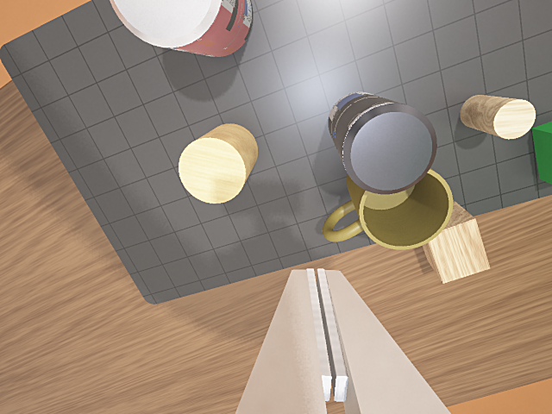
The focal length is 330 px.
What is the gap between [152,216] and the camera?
0.37m

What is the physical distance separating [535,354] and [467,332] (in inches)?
3.46

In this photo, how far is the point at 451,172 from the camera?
32.3cm

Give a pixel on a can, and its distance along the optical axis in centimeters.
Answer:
(382,141), 18.7 centimeters

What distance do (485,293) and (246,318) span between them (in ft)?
0.91

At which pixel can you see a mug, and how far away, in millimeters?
(396, 214), 322 millimeters

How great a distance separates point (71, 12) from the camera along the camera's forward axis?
297mm

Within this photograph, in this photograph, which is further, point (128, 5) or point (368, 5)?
point (368, 5)

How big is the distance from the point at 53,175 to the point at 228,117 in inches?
8.08

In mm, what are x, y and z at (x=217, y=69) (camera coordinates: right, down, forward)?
(-53, -126, 305)

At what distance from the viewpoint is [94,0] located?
0.29 m

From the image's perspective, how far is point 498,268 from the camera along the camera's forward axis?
0.36 m

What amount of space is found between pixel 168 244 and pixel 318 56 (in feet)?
0.83

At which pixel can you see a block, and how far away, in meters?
(457, 247), 0.304 meters

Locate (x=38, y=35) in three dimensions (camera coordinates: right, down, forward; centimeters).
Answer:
(-21.9, -15.8, 30.6)

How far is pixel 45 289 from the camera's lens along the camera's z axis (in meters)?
0.42

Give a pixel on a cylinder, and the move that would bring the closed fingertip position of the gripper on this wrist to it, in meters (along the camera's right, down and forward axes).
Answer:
(218,163), offset (-0.056, -0.054, 0.163)

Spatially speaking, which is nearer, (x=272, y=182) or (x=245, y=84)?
(x=245, y=84)

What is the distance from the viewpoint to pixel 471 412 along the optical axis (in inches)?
62.23

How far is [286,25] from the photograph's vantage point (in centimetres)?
28.7

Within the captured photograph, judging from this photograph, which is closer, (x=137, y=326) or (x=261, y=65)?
(x=261, y=65)
